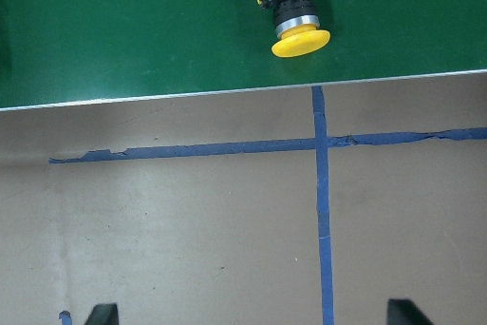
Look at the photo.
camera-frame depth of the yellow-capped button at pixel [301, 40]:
28.0cm
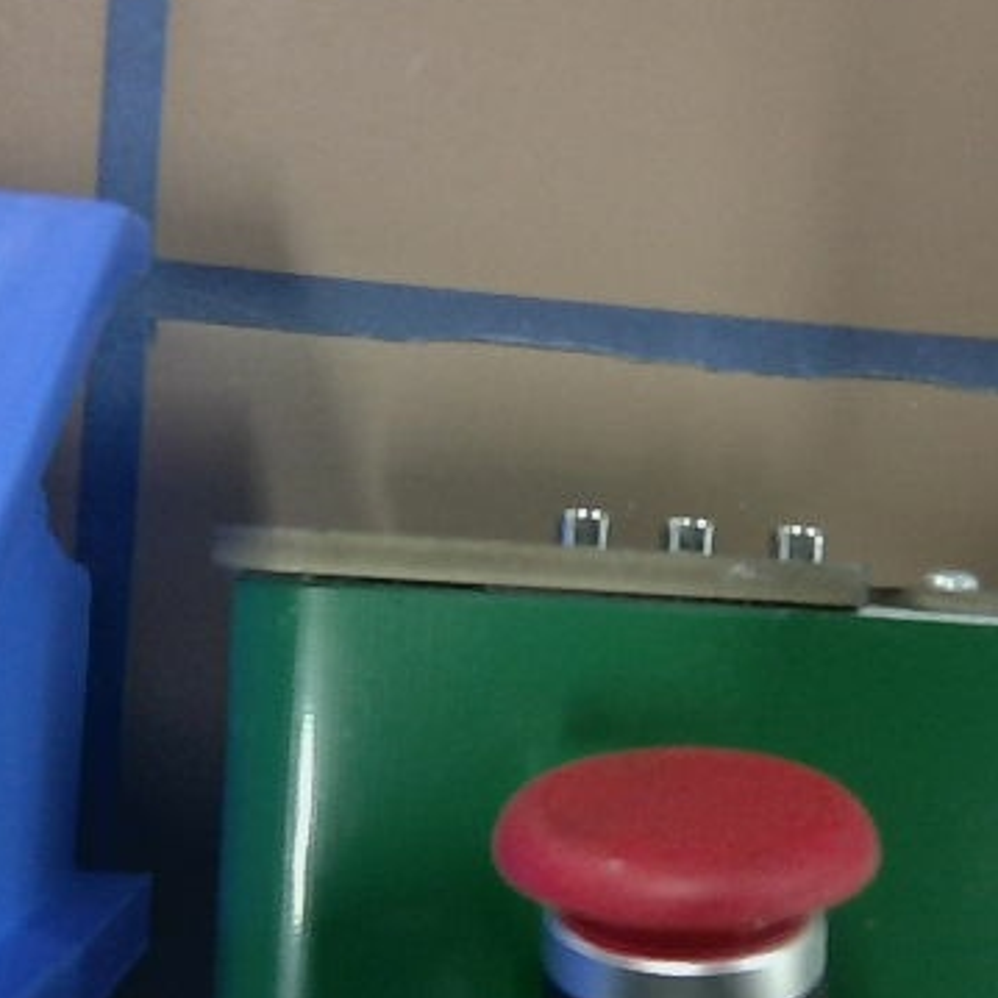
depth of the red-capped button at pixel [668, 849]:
13.3cm
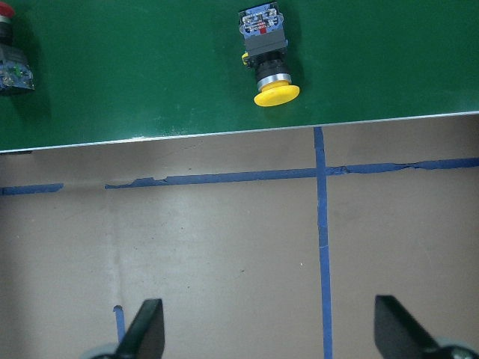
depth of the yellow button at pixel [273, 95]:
28.6cm
